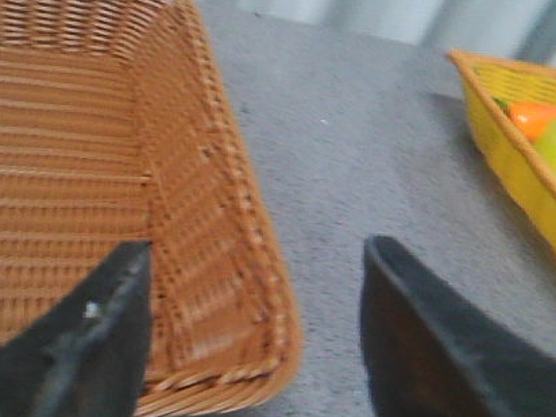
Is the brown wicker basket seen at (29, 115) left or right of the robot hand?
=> The brown wicker basket seen at (29, 115)? left.
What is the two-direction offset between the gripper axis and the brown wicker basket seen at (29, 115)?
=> Shift 5.1 in to the left and 2.4 in down.
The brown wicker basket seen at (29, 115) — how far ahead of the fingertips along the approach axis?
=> About 11.0 in, forward only.
